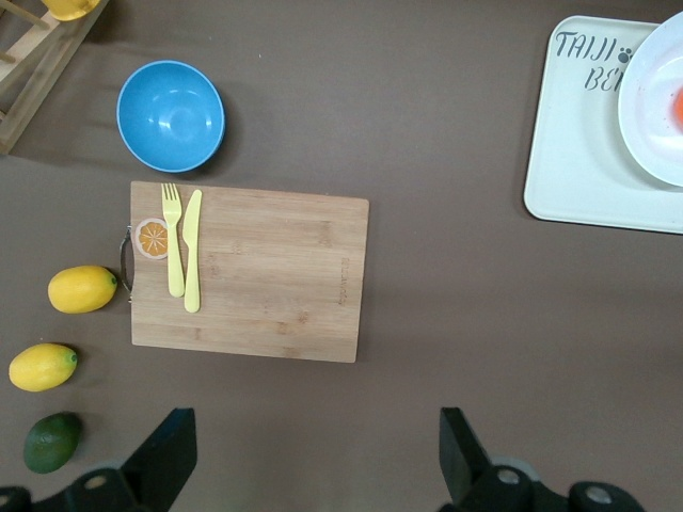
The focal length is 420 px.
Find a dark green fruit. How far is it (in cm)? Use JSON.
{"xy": [53, 437], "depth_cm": 58.4}
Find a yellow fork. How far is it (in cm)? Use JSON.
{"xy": [172, 205], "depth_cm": 56.4}
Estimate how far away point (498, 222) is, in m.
0.582
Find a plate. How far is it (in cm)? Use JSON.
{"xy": [651, 125], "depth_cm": 55.8}
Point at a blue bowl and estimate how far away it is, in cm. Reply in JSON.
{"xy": [169, 109], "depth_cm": 54.6}
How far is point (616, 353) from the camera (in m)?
0.606
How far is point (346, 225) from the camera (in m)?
0.571
